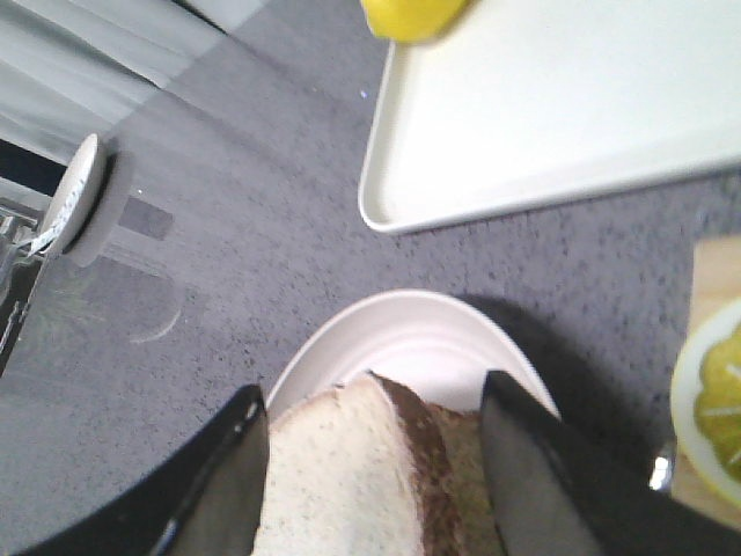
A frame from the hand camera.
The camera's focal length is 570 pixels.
Prompt: Would a person facing the camera need to reach to their left to get the tray @ (541,103)?
Response: yes

Prompt: To slide the tray @ (541,103) away from the centre of the photo, which side of it should you push on, left or right?
Response: left

